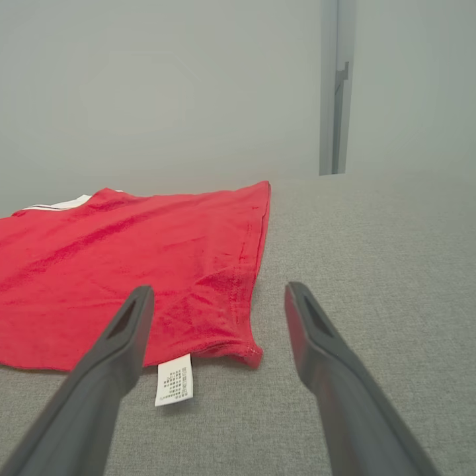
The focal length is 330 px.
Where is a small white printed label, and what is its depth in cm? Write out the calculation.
Pixel: (175, 391)
Edge pixels: (174, 359), (174, 402)
Size in the image = 402 − 359 = 43 px
Actual size ≈ 2.8 cm
Distance from the camera = focal length × actual size ÷ size in the image = 330 × 2.8 ÷ 43 = 21.5 cm
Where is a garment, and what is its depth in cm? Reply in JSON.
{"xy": [10, 301], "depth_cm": 31.0}
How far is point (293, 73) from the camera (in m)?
0.719
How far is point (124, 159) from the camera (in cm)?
85.1
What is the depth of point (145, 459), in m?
0.197
